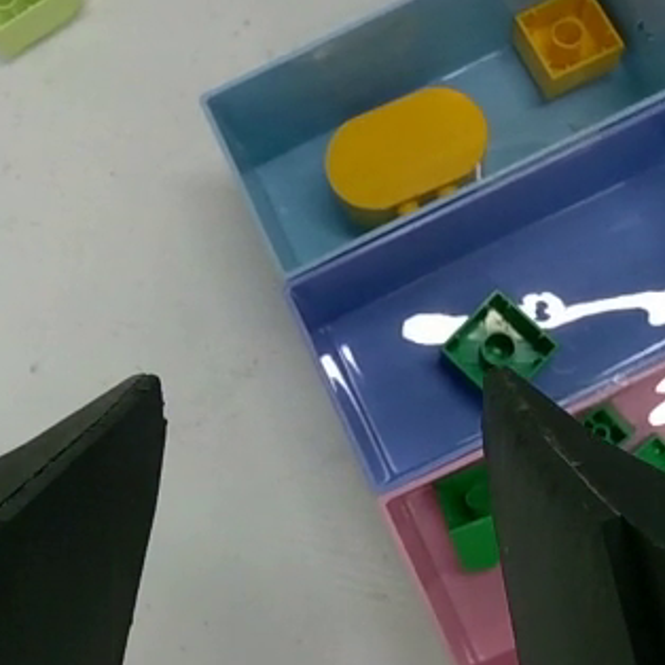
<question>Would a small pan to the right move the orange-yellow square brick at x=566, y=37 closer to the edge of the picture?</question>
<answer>no</answer>
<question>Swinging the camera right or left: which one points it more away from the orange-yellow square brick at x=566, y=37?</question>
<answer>left</answer>
